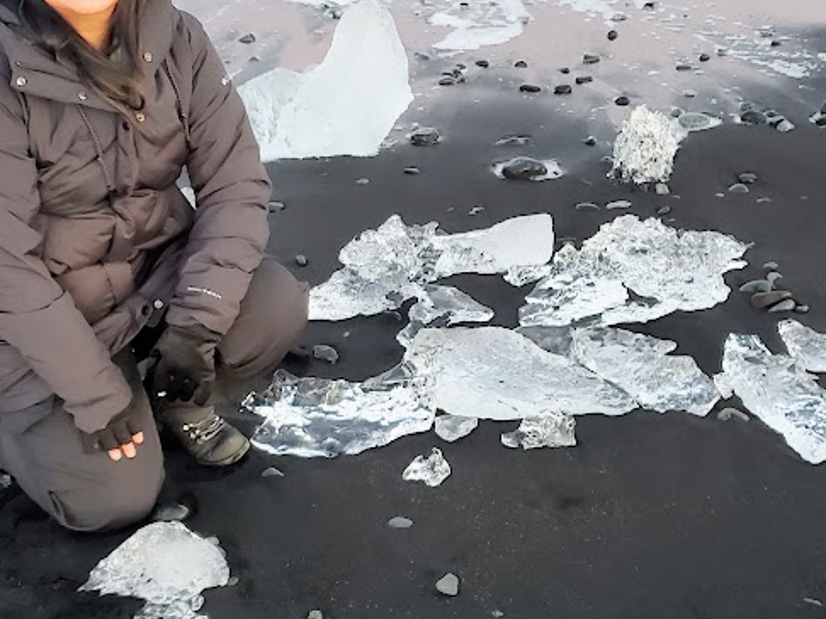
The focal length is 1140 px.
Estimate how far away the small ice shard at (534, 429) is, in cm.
338.3
